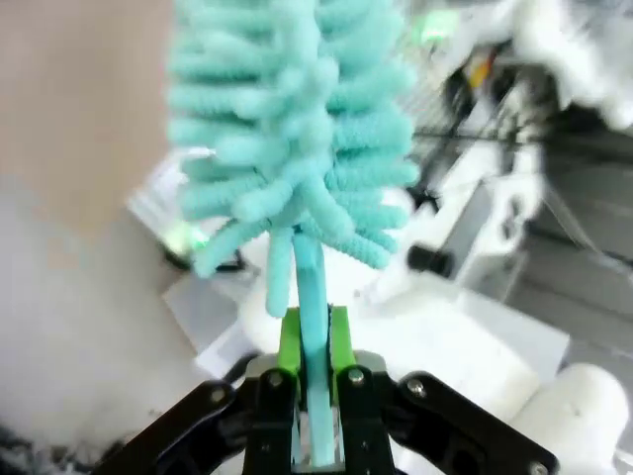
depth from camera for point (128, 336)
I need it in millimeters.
1314
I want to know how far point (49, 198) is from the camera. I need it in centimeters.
37.8
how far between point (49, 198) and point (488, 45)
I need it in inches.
42.9
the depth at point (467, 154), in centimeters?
97.5
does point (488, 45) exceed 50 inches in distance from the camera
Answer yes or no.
No.
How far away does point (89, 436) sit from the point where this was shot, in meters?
1.281
